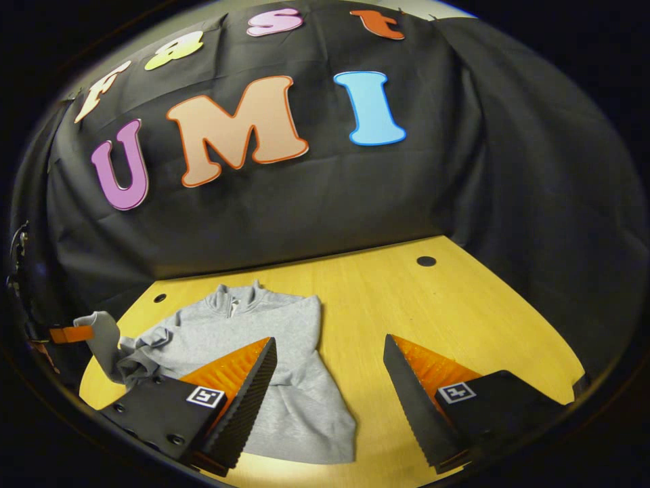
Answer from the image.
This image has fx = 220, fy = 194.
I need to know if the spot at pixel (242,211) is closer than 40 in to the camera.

yes

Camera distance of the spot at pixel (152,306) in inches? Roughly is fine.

20 in

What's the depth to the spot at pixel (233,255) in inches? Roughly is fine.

24 in

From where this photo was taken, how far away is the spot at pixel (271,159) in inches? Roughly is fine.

21 in

